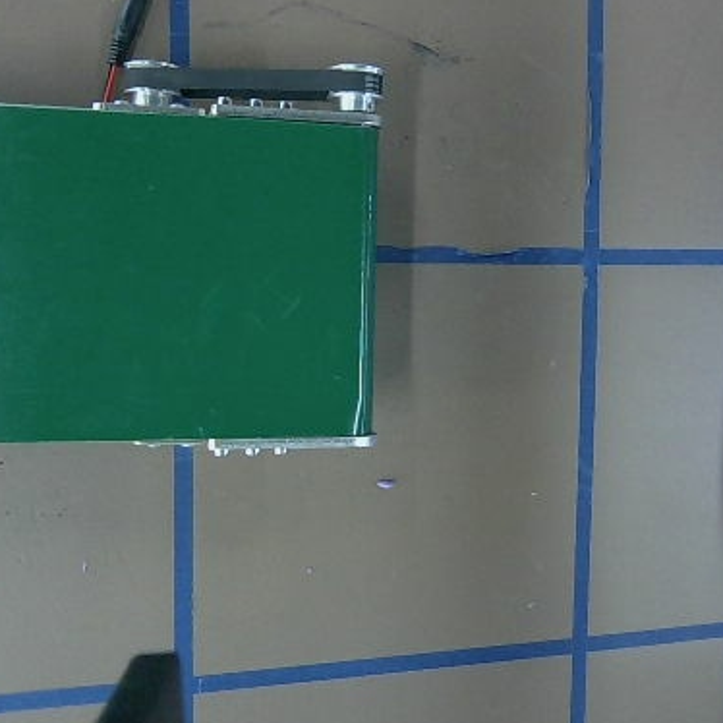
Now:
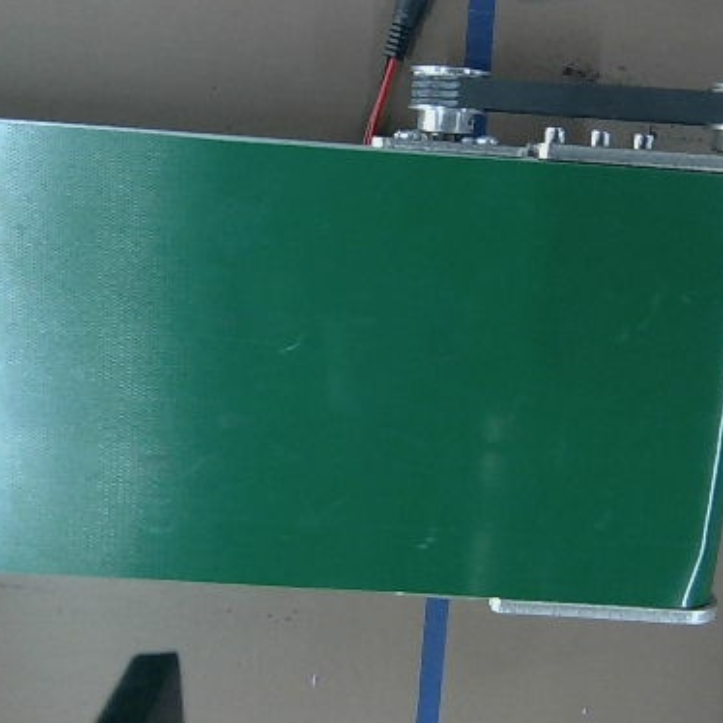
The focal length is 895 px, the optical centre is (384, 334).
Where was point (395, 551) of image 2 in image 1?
[132, 407]
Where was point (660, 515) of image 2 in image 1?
[326, 366]
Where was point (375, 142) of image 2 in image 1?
[95, 106]
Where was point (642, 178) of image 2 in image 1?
[285, 127]
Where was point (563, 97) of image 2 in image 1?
[232, 79]
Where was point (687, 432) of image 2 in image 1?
[338, 305]
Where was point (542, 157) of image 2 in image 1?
[214, 113]
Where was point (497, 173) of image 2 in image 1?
[185, 124]
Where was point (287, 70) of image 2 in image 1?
[34, 75]
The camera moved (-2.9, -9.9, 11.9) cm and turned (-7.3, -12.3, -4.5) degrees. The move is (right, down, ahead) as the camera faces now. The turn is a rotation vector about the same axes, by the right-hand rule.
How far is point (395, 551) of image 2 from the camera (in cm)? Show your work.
Match in image 1: (132, 407)
Lens distortion: small
With the camera's turn undone = (132, 407) rotated by (7.3, 12.3, 4.5) degrees = (330, 280)
Parallax in y = 280 − 551 = -271 px
Pixels from centre = 280 − 334 = -54 px
Depth = (focal length × move down − pixels from centre × move ahead) / parallax = (895 × (-9.9) − (-54) × 11.9) / (-271) = (-8860.5 − (-642.6)) / (-271) = -8217.9 / (-271) = 30.3 cm
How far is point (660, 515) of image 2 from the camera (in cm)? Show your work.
Match in image 1: (326, 366)
Lens distortion: small
With the camera's turn undone = (326, 366) rotated by (7.3, 12.3, 4.5) degrees = (522, 254)
Parallax in y = 254 − 515 = -261 px
Pixels from centre = 254 − 334 = -80 px
Depth = (focal length × move down − pixels from centre × move ahead) / parallax = (895 × (-9.9) − (-80) × 11.9) / (-261) = (-8860.5 − (-952)) / (-261) = -7908.5 / (-261) = 30.3 cm
